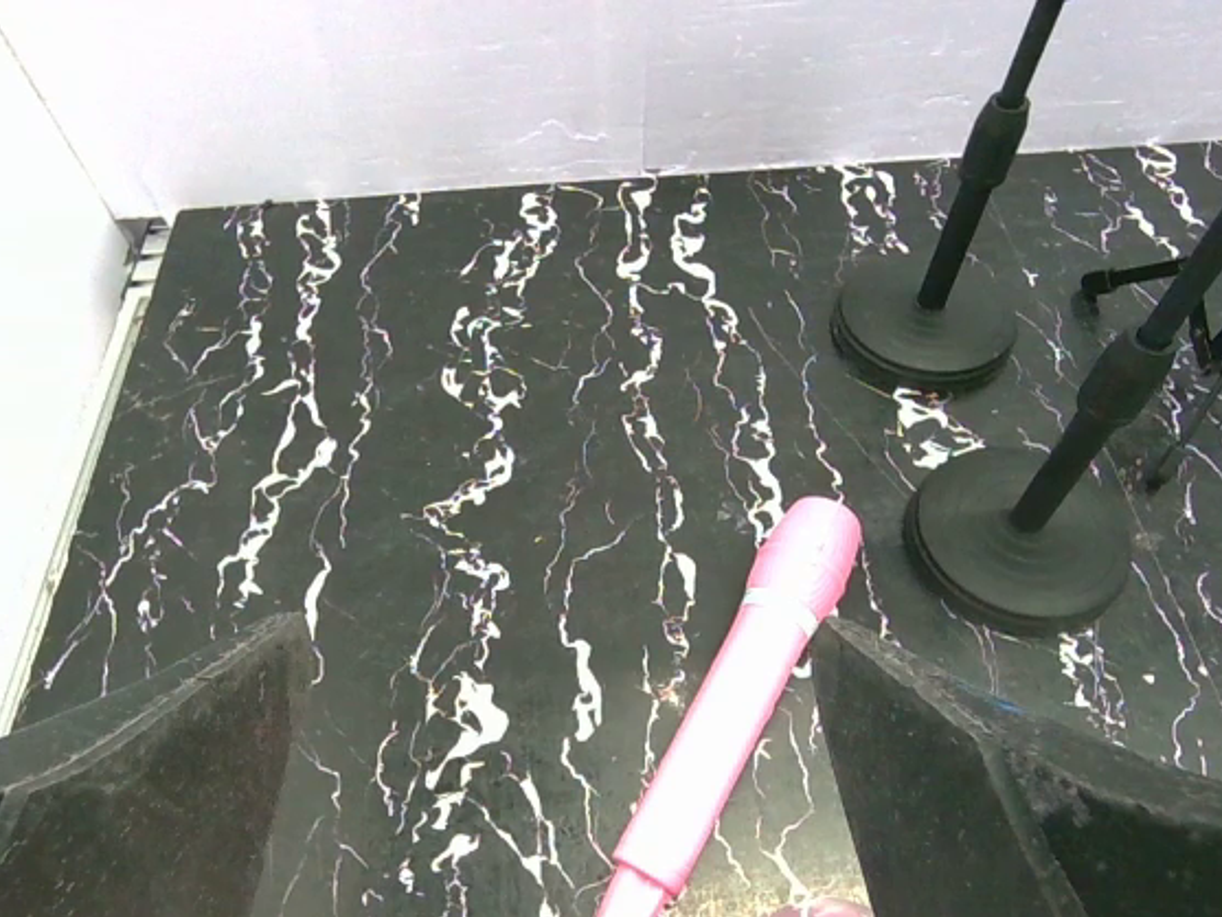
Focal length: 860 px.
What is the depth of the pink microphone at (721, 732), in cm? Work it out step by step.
True span ≈ 3.2 cm
Endpoints: (687, 715), (753, 748)
Span in the image = √((753 − 687)² + (748 − 715)²) = 74 px
Distance from the camera = focal length × true span ÷ span in the image = 860 × 3.2 ÷ 74 = 37.2 cm
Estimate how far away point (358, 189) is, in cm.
64.0
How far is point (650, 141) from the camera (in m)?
0.619
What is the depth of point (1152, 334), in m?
0.322
